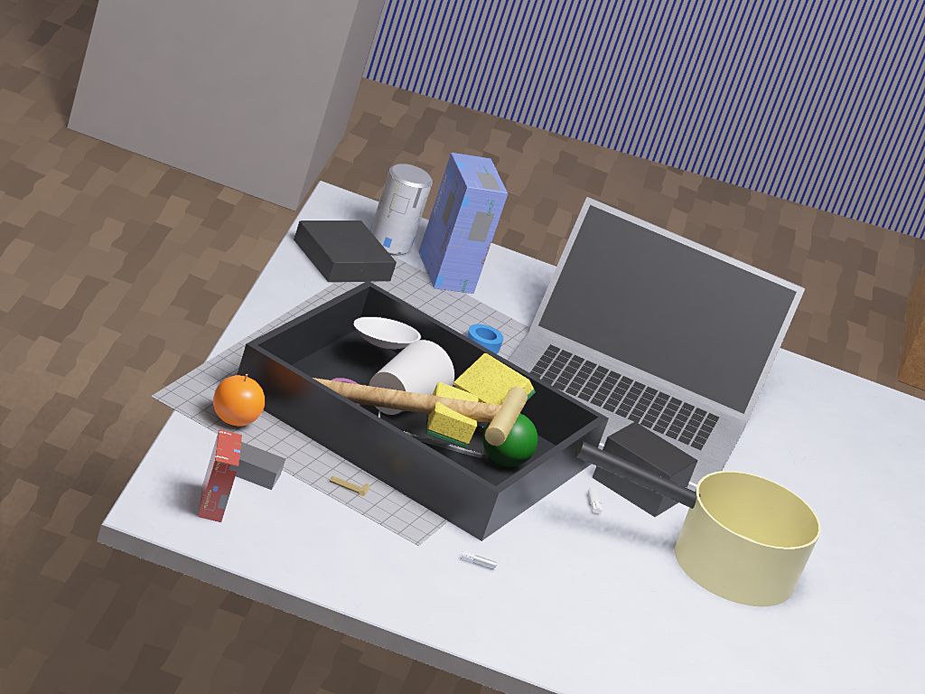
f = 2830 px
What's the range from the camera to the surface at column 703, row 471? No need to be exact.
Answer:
13ft.
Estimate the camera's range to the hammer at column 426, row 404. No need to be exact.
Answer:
12ft.
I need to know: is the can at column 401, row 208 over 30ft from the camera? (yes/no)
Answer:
No.
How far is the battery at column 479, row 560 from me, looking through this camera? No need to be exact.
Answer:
12ft.
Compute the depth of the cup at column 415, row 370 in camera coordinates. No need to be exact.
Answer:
12ft.
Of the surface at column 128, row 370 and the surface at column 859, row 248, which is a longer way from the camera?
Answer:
The surface at column 859, row 248.
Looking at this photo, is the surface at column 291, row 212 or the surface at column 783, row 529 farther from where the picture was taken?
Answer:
The surface at column 291, row 212.
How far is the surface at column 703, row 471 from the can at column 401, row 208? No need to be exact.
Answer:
2ft.
